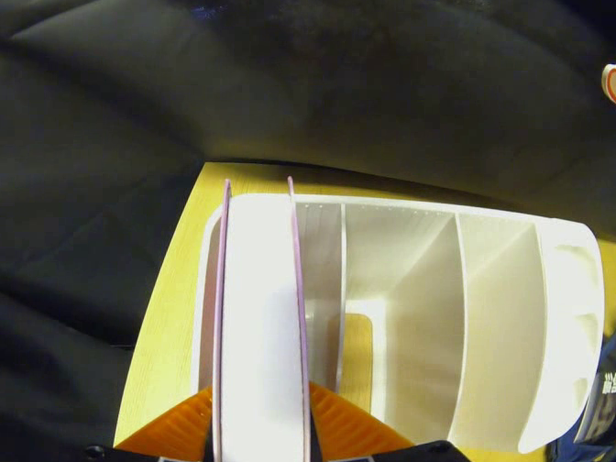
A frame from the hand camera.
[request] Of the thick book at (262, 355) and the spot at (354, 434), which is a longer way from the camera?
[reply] The thick book at (262, 355).
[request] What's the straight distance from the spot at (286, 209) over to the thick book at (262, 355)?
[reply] About 0.089 m.
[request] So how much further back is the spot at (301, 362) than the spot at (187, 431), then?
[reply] About 0.033 m.
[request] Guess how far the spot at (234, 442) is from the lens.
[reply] About 0.081 m.
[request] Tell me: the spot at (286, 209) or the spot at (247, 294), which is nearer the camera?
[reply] The spot at (247, 294).
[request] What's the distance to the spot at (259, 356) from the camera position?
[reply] About 0.109 m.
